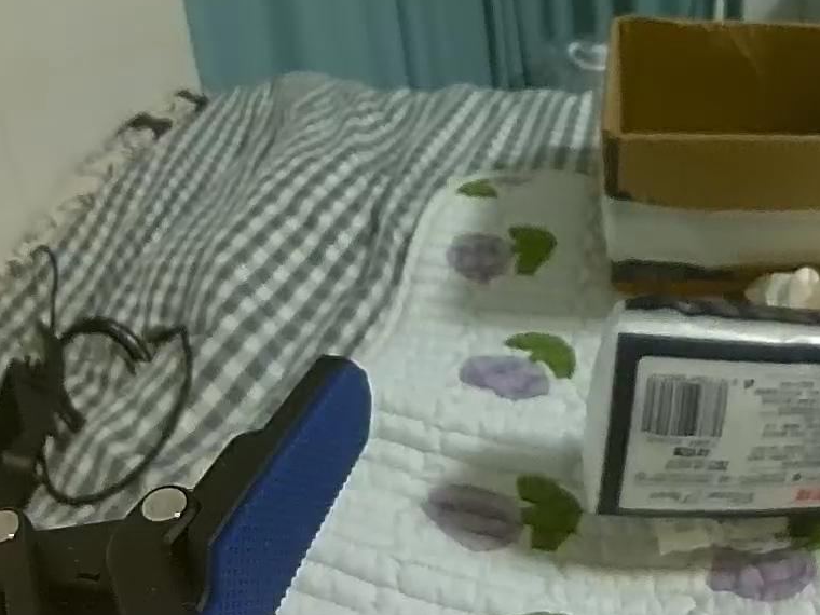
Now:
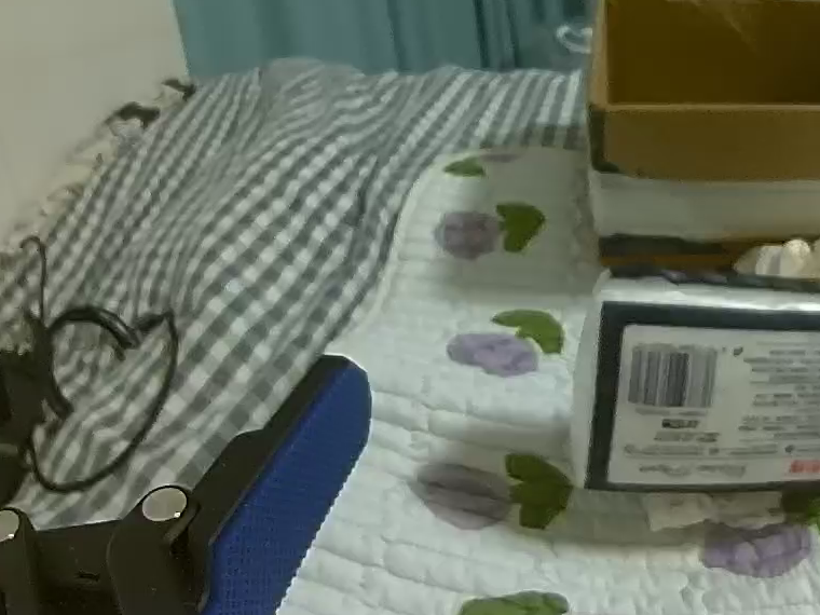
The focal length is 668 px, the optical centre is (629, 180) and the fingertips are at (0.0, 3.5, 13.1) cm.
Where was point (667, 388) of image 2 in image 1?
[679, 418]
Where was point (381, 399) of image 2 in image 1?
[392, 419]
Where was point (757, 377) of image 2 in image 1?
[767, 407]
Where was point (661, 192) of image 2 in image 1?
[673, 219]
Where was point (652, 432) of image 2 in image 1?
[663, 460]
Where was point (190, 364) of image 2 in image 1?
[204, 381]
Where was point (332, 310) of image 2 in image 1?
[346, 330]
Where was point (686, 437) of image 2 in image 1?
[697, 465]
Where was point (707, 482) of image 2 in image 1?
[716, 509]
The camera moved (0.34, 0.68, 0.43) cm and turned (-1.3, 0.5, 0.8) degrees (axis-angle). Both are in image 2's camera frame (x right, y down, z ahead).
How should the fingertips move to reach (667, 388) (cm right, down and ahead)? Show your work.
Match in image 1: (679, 418)
Lens distortion: too large to triangulate
Depth ≈ 22.2 cm
Right of the camera ≈ 1.3 cm
Down from the camera ≈ 7.2 cm
From the fingertips = (right, down, depth) − fingertips = (1.3, 7.2, 22.2) − (0.0, 3.5, 13.1) = (1.3, 3.7, 9.1) cm
Between the fingers? no
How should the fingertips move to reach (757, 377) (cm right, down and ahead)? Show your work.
Match in image 1: (767, 407)
Lens distortion: too large to triangulate
Depth ≈ 22.4 cm
Right of the camera ≈ 4.5 cm
Down from the camera ≈ 6.9 cm
From the fingertips = (right, down, depth) − fingertips = (4.5, 6.9, 22.4) − (0.0, 3.5, 13.1) = (4.5, 3.4, 9.3) cm
Between the fingers? no
